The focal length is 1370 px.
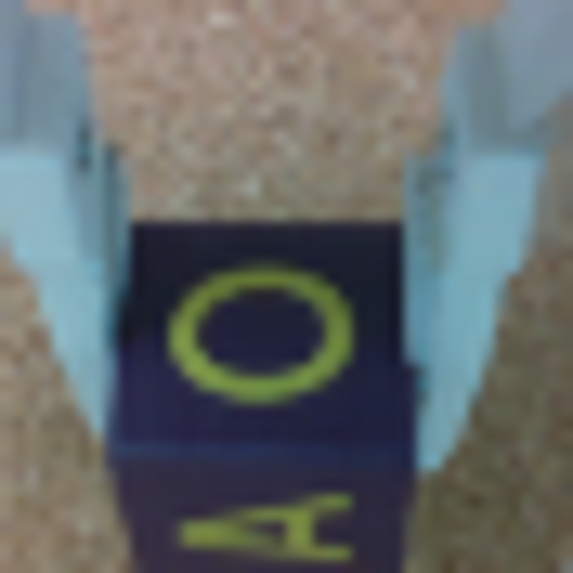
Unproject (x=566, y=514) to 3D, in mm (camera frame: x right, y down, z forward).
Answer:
(51, 41, 245)

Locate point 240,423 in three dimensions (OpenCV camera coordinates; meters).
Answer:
(-0.005, 0.016, 0.161)

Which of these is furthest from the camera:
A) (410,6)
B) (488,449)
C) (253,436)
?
(410,6)

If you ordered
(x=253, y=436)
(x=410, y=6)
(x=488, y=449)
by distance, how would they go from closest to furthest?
(x=253, y=436)
(x=488, y=449)
(x=410, y=6)

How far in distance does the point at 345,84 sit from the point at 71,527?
0.109m

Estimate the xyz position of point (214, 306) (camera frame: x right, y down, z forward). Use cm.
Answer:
(-0.9, 0.2, 16.9)

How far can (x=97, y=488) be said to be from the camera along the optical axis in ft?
0.829

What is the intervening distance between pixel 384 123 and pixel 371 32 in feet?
0.076

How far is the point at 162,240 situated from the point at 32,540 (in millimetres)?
96

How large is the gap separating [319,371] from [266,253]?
18mm

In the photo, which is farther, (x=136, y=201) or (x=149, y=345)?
(x=136, y=201)

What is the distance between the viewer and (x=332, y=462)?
16.1 centimetres

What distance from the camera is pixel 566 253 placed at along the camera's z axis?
269 mm

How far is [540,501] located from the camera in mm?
246

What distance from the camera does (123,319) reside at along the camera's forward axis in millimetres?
169

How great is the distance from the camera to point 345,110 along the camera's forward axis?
287mm

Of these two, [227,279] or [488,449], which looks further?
[488,449]

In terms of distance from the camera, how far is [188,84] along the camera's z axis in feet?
0.962

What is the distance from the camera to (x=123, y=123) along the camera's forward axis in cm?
28.9

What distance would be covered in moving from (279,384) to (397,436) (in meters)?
0.015

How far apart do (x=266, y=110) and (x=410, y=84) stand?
0.030 meters

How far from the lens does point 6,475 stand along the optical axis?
0.255 metres

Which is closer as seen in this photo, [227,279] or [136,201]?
[227,279]
